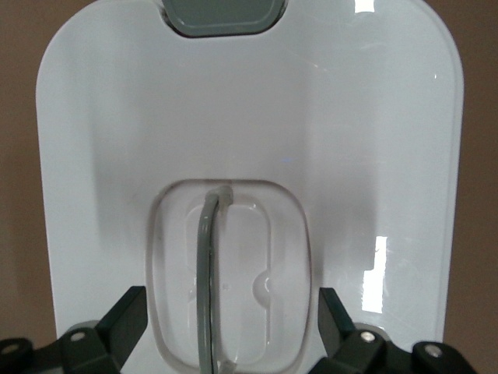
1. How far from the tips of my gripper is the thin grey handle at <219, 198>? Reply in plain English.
The thin grey handle at <219, 198> is located 5.9 cm from the end effector's fingertips.
